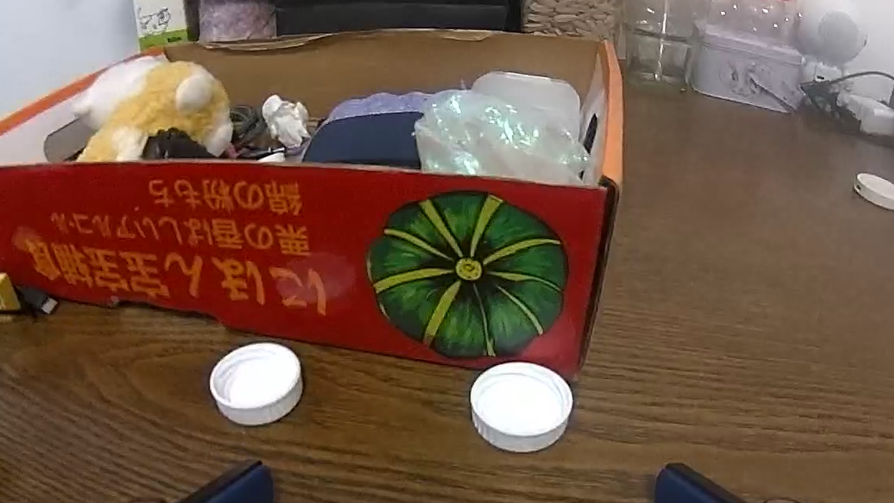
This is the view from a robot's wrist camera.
the on-screen vertical direction for getting the white-and-yellow plush toy to the round white plastic cap near (524, 404) is down
Toward the round white plastic cap near (524, 404), the red cardboard box near (449, 268) must move in the image in this vertical direction: down.
To sit at the horizontal centre of the frame, the white-and-yellow plush toy should move right.
